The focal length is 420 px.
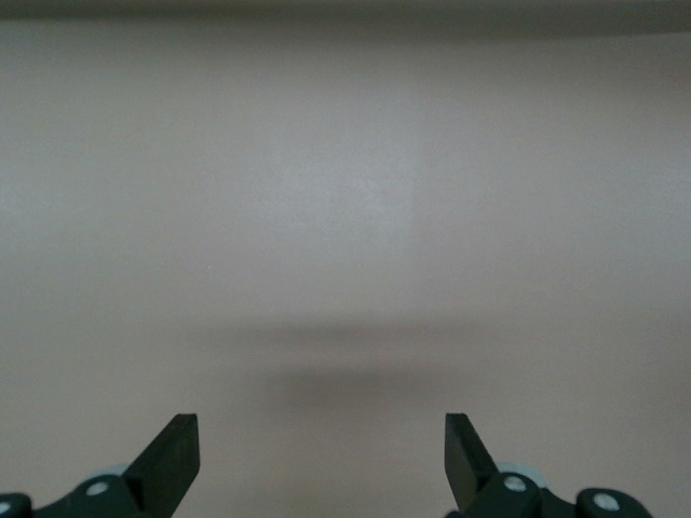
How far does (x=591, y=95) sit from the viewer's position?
1.780ft

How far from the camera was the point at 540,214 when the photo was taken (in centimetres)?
55.1

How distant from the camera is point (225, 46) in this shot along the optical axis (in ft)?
1.777

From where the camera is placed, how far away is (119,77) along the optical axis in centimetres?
54.4

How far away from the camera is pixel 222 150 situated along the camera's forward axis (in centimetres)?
54.9

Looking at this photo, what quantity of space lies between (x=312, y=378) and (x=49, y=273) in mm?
382

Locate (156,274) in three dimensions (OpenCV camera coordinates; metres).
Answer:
(-0.258, 0.015, 0.558)

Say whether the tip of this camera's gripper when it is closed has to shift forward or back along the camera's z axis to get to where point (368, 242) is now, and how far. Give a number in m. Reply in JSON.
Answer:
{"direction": "forward", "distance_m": 0.389}

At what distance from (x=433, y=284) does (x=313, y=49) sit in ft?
1.133

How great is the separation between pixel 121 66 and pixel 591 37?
614 mm

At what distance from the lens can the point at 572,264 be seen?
55.4 cm

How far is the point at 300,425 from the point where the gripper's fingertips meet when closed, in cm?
43.6

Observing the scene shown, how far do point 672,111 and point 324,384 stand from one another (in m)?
0.583

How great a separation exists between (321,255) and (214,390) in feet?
0.767

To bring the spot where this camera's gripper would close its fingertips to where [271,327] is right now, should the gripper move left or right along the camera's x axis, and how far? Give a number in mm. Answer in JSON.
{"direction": "left", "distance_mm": 93}

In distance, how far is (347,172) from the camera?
549mm

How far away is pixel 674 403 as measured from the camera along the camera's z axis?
1.846 ft

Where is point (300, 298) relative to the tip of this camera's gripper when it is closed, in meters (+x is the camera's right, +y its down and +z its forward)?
(-0.054, -0.016, 0.394)

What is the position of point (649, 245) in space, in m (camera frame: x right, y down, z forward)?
(0.400, -0.024, 0.552)

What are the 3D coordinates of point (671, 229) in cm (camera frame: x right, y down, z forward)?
(42.8, -4.6, 55.1)

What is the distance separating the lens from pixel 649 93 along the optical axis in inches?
21.35

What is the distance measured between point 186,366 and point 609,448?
587 millimetres
